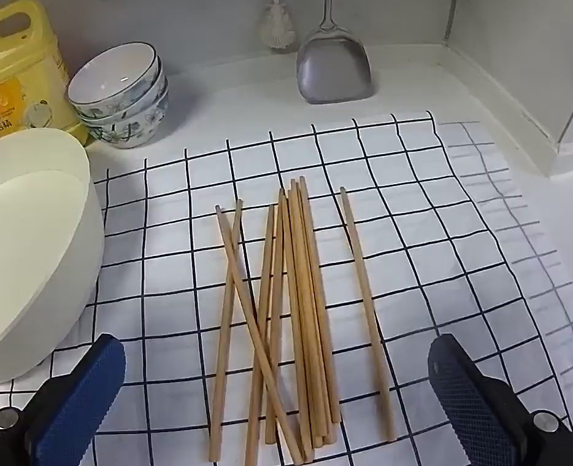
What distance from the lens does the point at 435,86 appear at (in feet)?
1.652

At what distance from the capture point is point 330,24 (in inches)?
16.21

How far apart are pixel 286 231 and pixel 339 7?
0.334 m

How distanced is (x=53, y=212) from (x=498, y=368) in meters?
0.449

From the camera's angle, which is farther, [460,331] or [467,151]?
[467,151]

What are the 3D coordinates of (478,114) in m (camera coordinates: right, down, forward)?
(0.270, -0.167, 0.464)

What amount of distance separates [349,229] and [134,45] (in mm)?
339

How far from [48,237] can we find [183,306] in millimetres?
164

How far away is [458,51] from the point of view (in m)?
0.501

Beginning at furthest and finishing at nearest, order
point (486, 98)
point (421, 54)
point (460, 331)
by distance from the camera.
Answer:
point (421, 54) → point (486, 98) → point (460, 331)

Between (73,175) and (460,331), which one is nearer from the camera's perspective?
(460,331)

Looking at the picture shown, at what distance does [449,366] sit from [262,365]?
0.627ft

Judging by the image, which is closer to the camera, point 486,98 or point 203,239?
point 203,239

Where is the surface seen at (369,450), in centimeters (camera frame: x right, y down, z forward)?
(6.0, 15.3, 23.2)

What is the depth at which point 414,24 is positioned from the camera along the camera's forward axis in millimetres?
490

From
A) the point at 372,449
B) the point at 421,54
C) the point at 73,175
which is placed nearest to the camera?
the point at 372,449

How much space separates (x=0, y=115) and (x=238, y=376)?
40.2 centimetres

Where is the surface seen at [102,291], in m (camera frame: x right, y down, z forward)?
(-0.168, 0.053, 0.313)

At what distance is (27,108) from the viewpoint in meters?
0.354

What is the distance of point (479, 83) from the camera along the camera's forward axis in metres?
0.469

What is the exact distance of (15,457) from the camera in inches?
2.02

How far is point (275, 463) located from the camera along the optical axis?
228 mm

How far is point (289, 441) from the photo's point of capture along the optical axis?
0.767ft
